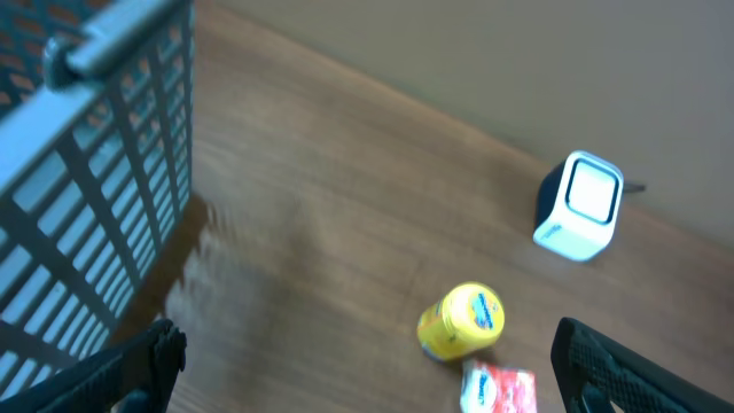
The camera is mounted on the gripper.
Q1. which direction should the robot hand go, and how much, to face the red-and-white packet straight on
[cm]
A1. 13.0cm right, 25.1cm down.

Q2. Which side of the fingers is the yellow container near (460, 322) on, and how far over in cm?
A2. 8.3cm right.

Q3. Along the approach vector, what's the offset from the TCP to the red-and-white packet in cm?
A3. 17.9cm.

Q4. Where along the depth axis is the yellow container, counting from the camera in cm?
A4. 33.0cm.

